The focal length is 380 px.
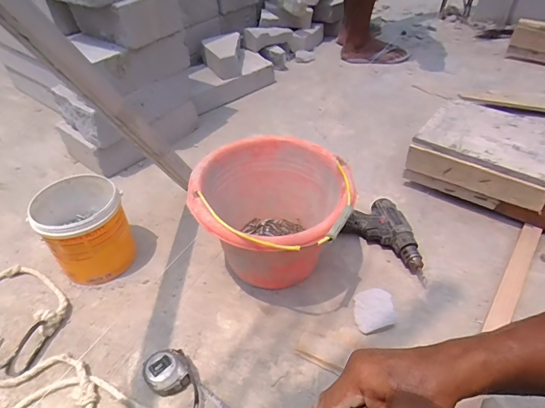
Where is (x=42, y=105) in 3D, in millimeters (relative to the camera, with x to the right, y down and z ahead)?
(-834, -359, 1369)

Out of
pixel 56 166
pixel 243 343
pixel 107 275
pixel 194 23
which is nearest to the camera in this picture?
pixel 243 343

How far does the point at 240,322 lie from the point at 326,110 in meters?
0.847

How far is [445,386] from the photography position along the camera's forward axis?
29.6cm

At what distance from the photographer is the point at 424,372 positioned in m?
0.302

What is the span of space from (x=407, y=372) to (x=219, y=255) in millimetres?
548

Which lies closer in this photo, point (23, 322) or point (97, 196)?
point (23, 322)

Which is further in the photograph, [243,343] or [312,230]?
[243,343]

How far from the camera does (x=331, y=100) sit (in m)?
1.334

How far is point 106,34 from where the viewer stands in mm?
931

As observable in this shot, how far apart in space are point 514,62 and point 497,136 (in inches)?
35.37

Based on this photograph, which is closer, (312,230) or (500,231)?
(312,230)

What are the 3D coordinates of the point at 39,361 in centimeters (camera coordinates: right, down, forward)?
(-39.5, 26.8, 64.1)

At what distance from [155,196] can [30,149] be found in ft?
1.728

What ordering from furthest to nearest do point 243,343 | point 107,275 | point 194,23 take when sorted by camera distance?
point 194,23 > point 107,275 > point 243,343

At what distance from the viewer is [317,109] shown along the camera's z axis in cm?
130.1

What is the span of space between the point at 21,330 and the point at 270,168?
55.3cm

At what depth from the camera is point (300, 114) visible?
1265 millimetres

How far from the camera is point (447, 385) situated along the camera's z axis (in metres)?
0.296

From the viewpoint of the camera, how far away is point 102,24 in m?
0.909

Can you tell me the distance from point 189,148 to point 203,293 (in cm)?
54.5

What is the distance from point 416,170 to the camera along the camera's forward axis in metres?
0.888

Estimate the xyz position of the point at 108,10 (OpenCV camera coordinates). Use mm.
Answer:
(-372, -439, 854)
